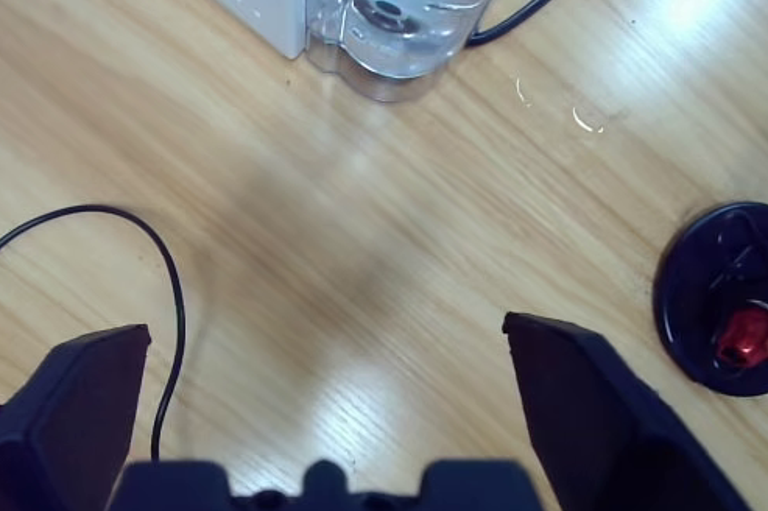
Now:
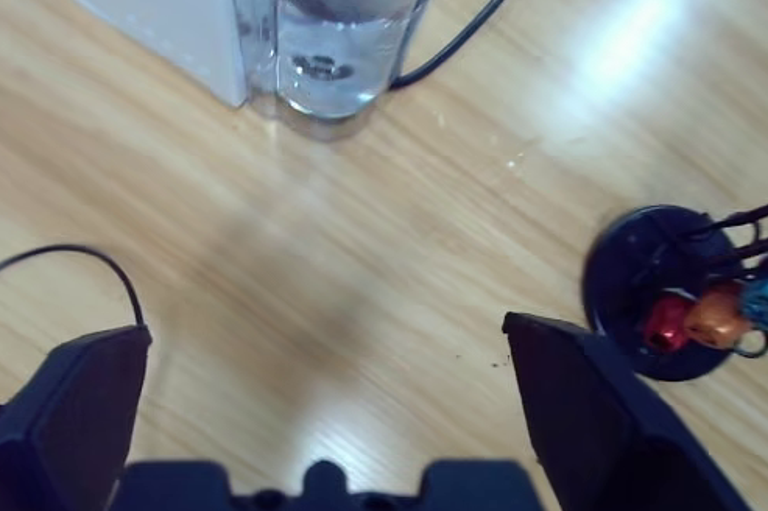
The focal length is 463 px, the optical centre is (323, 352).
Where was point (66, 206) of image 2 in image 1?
[101, 161]
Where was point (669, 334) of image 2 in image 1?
[746, 349]
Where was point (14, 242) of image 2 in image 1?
[46, 198]
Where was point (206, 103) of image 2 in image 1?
[256, 52]
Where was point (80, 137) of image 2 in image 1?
[118, 85]
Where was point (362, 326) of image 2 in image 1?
[409, 312]
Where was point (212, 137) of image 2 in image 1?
[261, 92]
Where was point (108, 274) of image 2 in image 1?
[144, 240]
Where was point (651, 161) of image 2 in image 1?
[744, 149]
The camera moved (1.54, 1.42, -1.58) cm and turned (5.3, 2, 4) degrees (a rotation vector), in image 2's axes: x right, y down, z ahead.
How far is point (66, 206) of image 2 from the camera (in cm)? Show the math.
Same point in image 1: (101, 161)
Lens distortion: small
With the camera's turn undone = (101, 161) rotated by (-5.3, -2, -4) degrees = (77, 223)
Disparity in y = 223 − 206 = 17 px
Pixels from centre = 223 − 352 = -129 px
Depth = (focal length × move down − pixels from centre × move ahead) ÷ disparity = (463 × 1.42 − (-129) × (-1.58)) ÷ 17 = (657.46 − 203.82) ÷ 17 = 453.64 ÷ 17 = 26.7 cm
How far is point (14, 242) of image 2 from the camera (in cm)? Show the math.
Same point in image 1: (46, 198)
Lens distortion: small
With the camera's turn undone = (46, 198) rotated by (-5.3, -2, -4) degrees = (22, 261)
Disparity in y = 261 − 242 = 19 px
Pixels from centre = 261 − 352 = -91 px
Depth = (focal length × move down − pixels from centre × move ahead) ÷ disparity = (463 × 1.42 − (-91) × (-1.58)) ÷ 19 = (657.46 − 143.78) ÷ 19 = 513.68 ÷ 19 = 27.0 cm
